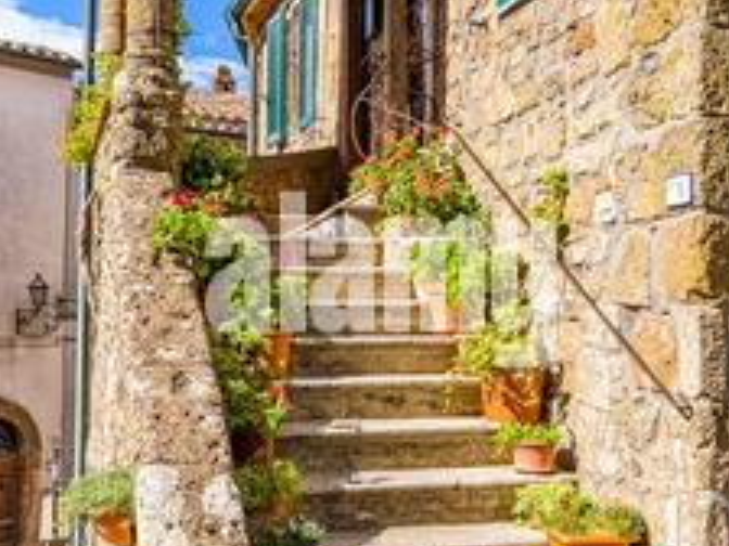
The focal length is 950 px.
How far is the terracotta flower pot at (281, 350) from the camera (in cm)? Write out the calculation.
Opposite edges: (279, 328), (279, 378)
Physical span ≈ 24.1 cm
Span in the image = 378 − 328 = 50 px
Depth = focal length × physical span / span in the image = 950 × 24.1 / 50 = 457.9 cm
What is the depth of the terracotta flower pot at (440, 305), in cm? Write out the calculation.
Opposite edges: (439, 282), (439, 334)
Physical span ≈ 29.2 cm
Span in the image = 334 − 282 = 52 px
Depth = focal length × physical span / span in the image = 950 × 29.2 / 52 = 533.5 cm
